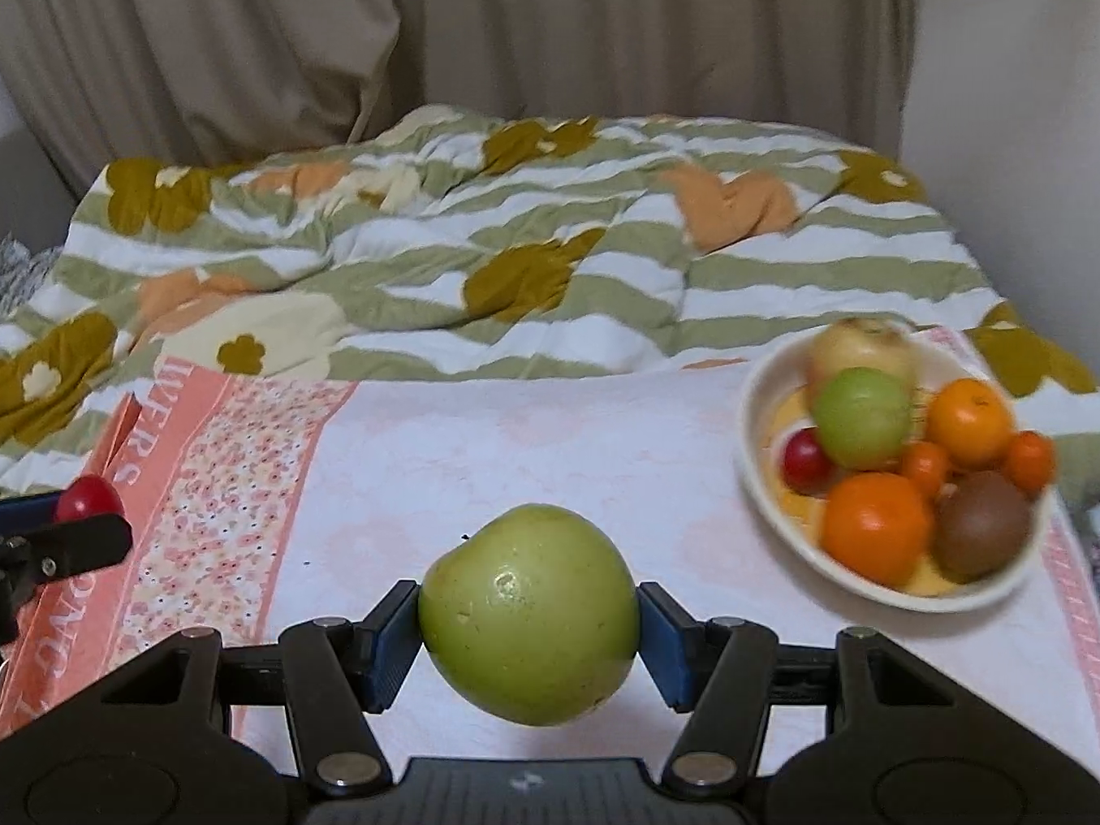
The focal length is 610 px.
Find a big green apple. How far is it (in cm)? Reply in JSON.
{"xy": [528, 613], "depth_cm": 11.8}
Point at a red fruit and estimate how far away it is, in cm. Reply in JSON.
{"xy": [88, 498], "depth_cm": 17.3}
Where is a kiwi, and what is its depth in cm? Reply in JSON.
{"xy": [983, 527], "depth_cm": 23.8}
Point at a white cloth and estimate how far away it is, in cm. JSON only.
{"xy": [515, 455], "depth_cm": 35.5}
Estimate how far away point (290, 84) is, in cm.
109.2
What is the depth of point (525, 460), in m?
0.352
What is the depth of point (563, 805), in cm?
5.2
